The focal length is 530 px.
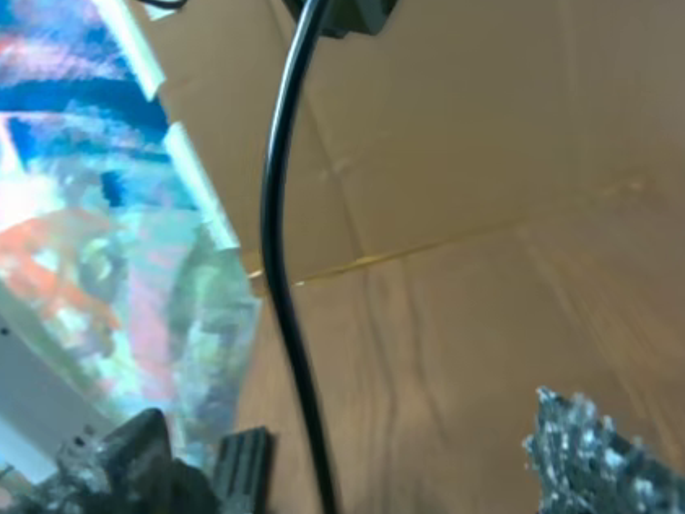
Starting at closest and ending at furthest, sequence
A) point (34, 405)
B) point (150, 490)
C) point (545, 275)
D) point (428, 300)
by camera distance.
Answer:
point (150, 490), point (34, 405), point (545, 275), point (428, 300)

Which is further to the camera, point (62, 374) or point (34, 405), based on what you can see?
point (62, 374)

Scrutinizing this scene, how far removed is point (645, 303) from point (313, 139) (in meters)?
0.521

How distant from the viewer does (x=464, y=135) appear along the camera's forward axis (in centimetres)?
83.1

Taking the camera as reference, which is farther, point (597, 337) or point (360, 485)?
point (597, 337)

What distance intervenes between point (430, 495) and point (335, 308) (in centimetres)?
39.0

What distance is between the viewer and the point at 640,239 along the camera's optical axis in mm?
736

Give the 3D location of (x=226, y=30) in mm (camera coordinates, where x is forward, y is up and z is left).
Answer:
(764, 327, 167)

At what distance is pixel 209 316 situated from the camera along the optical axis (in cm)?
101.7

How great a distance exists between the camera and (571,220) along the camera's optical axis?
0.844 m

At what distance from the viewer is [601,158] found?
0.843 meters

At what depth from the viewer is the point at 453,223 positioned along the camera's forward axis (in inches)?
35.57

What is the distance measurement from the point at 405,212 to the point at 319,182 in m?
0.153

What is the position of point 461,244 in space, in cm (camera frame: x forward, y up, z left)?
(89.4, 2.0, -20.0)

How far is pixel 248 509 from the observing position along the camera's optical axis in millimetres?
517

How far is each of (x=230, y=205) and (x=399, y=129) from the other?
1.004 ft

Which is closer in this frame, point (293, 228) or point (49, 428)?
point (49, 428)

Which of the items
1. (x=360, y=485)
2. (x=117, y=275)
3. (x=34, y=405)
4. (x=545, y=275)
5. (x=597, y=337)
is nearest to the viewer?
(x=34, y=405)

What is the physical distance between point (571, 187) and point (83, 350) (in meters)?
0.968

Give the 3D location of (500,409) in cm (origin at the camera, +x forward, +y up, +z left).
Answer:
(56.4, -16.3, -16.9)

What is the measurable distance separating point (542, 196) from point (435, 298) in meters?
0.270

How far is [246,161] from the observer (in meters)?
0.852

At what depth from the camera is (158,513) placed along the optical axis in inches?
3.46
